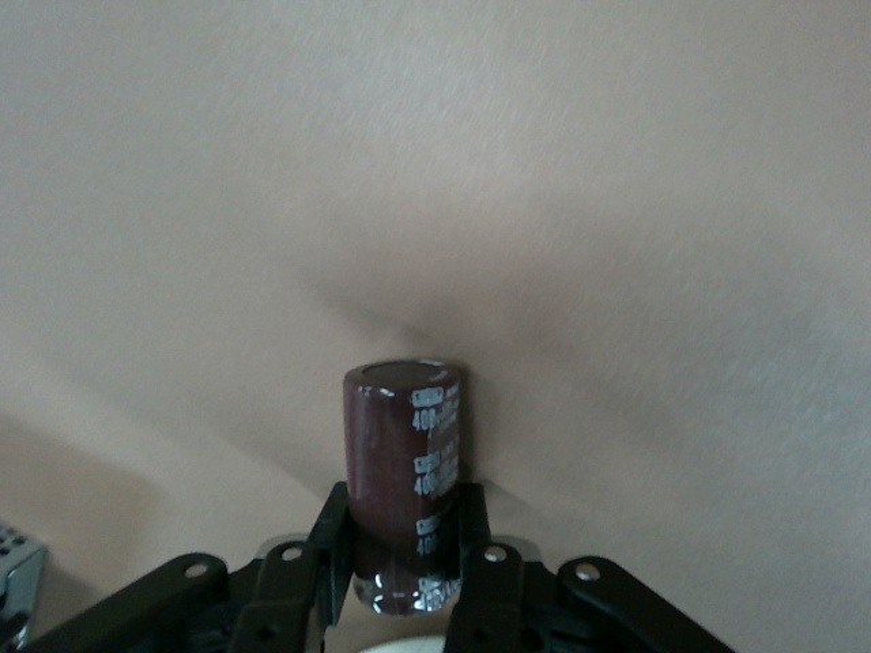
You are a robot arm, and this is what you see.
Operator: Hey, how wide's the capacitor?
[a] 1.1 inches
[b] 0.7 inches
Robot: [a] 1.1 inches
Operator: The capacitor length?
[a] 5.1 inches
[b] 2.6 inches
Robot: [b] 2.6 inches
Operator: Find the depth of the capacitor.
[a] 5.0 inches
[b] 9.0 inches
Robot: [a] 5.0 inches
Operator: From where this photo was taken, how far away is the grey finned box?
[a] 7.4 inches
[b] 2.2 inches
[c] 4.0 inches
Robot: [a] 7.4 inches
